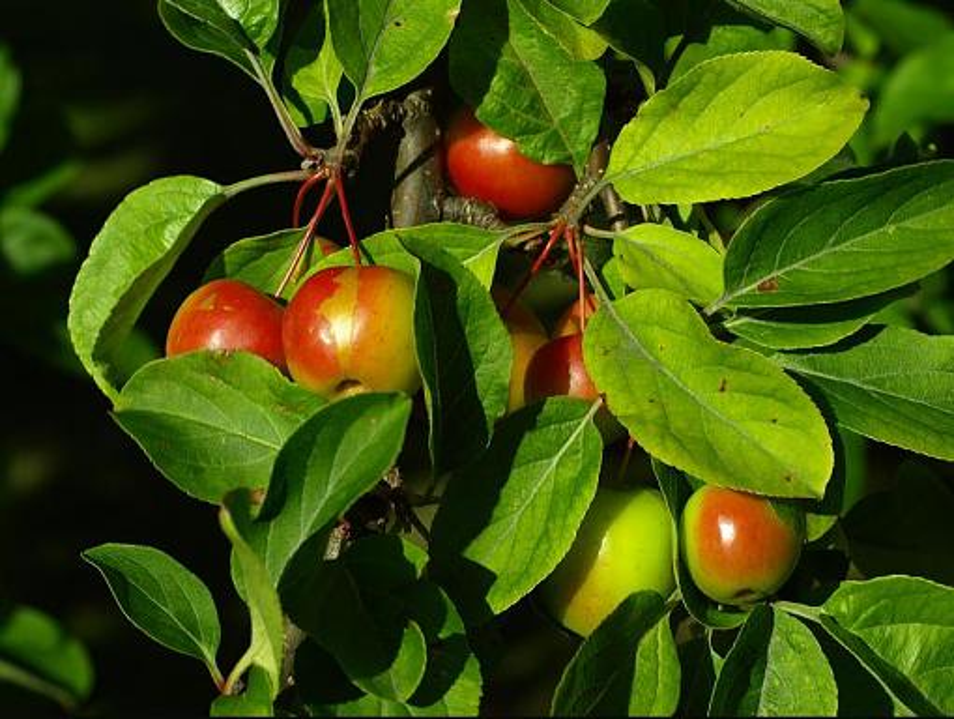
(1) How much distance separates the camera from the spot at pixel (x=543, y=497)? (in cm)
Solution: 47.9 cm
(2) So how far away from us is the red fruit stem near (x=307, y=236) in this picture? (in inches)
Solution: 20.6 in
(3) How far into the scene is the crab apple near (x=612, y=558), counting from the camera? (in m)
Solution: 0.494 m
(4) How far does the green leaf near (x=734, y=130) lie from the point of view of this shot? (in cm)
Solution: 49.4 cm
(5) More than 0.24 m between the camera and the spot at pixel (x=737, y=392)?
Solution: yes
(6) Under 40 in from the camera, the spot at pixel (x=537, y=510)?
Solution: yes
